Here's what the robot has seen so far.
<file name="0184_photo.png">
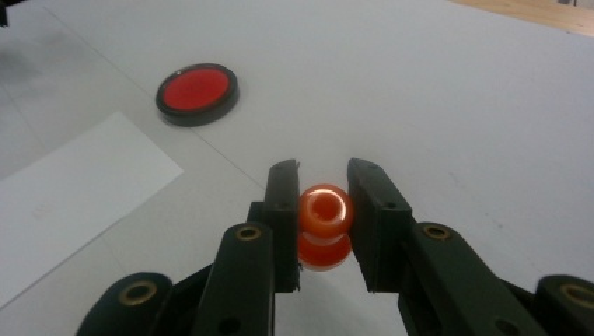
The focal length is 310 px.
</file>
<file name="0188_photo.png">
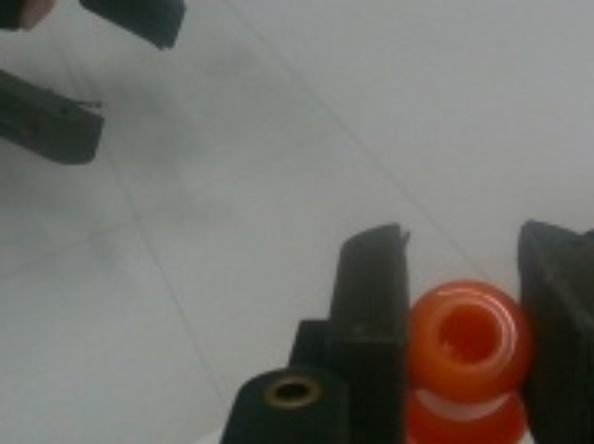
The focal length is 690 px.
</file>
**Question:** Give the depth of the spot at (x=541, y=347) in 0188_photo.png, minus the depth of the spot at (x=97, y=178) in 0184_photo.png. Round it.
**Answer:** -13 cm

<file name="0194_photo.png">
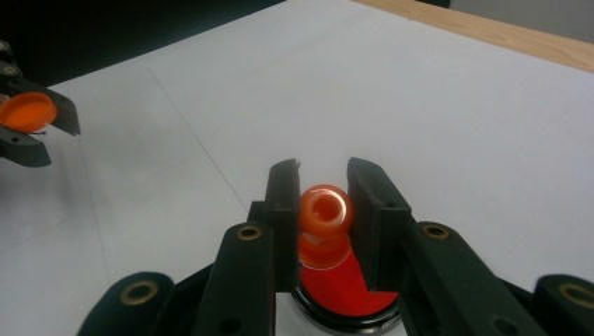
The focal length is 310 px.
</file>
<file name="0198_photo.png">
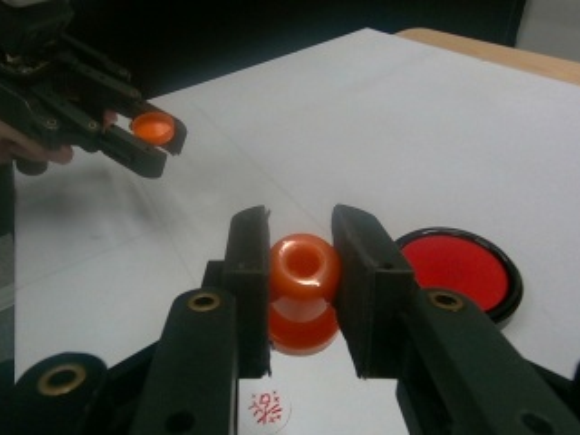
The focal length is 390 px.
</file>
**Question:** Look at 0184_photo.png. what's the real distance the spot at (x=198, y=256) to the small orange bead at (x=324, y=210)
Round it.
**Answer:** 11 cm

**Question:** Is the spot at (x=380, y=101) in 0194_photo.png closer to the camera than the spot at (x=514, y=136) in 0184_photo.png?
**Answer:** no

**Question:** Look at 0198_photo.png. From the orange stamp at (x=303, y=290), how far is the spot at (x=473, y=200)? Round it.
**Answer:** 22 cm

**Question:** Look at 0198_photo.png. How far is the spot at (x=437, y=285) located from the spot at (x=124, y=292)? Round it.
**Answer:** 19 cm

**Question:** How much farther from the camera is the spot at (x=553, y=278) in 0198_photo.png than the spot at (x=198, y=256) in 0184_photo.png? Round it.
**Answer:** 5 cm

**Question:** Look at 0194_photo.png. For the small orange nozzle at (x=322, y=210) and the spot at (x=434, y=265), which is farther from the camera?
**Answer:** the small orange nozzle at (x=322, y=210)

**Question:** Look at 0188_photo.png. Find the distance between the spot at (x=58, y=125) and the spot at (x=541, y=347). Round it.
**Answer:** 19 cm

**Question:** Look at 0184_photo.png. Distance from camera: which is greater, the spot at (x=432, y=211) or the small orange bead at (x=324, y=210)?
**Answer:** the spot at (x=432, y=211)

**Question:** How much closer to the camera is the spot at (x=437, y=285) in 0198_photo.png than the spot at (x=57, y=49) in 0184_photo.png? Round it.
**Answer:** 13 cm

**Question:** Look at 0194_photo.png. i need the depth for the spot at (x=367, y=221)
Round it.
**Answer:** 8 cm

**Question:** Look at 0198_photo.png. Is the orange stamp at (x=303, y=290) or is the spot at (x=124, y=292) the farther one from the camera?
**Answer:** the spot at (x=124, y=292)

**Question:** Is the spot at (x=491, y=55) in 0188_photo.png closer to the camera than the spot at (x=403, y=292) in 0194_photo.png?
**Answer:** no

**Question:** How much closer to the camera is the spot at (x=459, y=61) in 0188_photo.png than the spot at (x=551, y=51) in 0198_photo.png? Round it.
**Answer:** 118 cm

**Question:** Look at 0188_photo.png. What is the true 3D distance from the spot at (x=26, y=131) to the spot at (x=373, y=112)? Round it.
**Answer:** 14 cm

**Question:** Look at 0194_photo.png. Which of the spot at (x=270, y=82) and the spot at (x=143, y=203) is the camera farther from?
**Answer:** the spot at (x=270, y=82)

